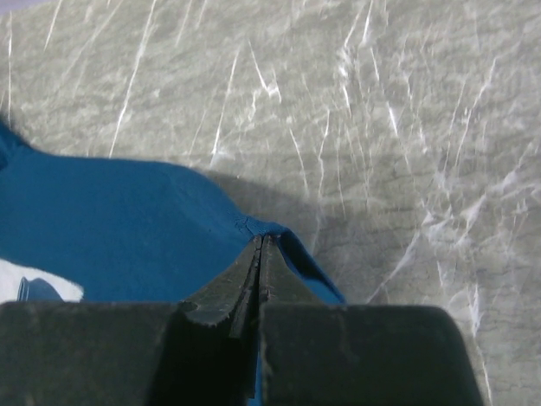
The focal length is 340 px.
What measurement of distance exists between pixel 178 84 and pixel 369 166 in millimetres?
191

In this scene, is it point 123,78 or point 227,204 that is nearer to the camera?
point 227,204

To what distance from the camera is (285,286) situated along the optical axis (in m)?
0.090

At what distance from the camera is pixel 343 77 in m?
0.256

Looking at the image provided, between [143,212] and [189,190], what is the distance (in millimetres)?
52

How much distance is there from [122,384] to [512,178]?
245 millimetres

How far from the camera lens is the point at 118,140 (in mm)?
337

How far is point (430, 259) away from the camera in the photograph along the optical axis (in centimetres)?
22.2

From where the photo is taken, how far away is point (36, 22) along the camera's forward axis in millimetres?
406

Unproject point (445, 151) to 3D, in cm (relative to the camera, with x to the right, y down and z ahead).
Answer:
(11.7, -3.4, 22.5)

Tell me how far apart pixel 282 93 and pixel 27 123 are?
12.48 inches

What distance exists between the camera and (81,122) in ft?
1.182

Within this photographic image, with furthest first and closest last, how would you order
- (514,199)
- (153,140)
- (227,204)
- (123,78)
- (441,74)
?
(123,78), (153,140), (227,204), (441,74), (514,199)

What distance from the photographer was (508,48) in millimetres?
216

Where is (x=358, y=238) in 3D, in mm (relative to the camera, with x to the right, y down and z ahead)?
(63, 25, 241)

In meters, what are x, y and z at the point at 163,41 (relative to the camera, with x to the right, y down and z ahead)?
(-0.104, -0.156, 0.328)

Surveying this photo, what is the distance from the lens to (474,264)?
8.36 inches

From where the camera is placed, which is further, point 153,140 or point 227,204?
point 153,140

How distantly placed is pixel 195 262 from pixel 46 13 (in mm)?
358

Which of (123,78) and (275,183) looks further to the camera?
(123,78)

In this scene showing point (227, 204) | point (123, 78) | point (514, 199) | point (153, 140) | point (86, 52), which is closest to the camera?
point (514, 199)

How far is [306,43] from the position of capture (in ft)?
0.885

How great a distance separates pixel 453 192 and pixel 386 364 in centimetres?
22.1
